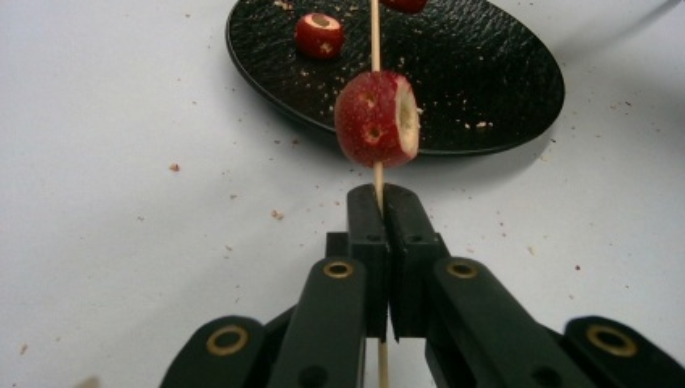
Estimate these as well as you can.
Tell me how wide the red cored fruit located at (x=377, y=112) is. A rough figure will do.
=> Approx. 22 mm
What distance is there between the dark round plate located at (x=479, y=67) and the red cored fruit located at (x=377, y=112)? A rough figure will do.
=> Approx. 177 mm
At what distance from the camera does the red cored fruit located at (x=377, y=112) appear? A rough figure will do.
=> Approx. 87 mm
